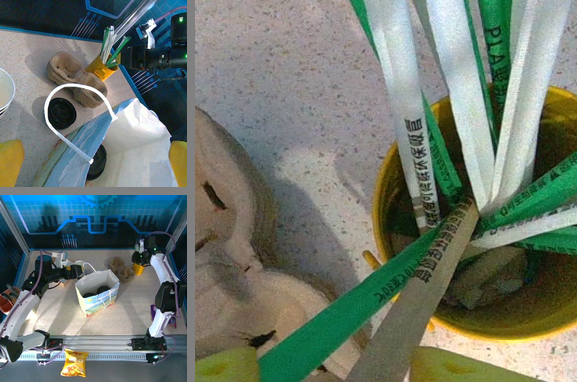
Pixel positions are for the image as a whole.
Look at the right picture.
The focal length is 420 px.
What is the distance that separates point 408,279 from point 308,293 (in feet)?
0.21

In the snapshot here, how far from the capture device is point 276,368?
92mm

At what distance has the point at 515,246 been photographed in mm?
193

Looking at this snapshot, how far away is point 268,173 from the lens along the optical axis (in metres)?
0.28

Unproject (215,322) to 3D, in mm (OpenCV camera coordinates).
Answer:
(-81, 62, 189)

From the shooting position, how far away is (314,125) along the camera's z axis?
28.7 centimetres

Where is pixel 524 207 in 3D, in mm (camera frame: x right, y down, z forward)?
(54, 7, 175)

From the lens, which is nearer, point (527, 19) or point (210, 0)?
point (527, 19)

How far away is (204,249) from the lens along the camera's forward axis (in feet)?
0.66

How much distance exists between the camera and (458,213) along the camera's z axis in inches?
7.22

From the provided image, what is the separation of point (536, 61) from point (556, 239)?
0.07 metres

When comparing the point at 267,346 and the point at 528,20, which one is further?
the point at 267,346

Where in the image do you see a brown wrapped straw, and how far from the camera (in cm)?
(392, 358), 9.8 cm

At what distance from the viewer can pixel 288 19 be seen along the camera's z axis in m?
0.30

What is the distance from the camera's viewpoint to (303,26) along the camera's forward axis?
302 mm

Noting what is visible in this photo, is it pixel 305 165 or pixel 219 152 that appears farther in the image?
pixel 305 165

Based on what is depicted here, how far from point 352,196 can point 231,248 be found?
0.323 feet

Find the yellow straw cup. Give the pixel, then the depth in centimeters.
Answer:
(486, 272), 21.1 centimeters

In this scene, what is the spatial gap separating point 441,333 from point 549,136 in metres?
0.13
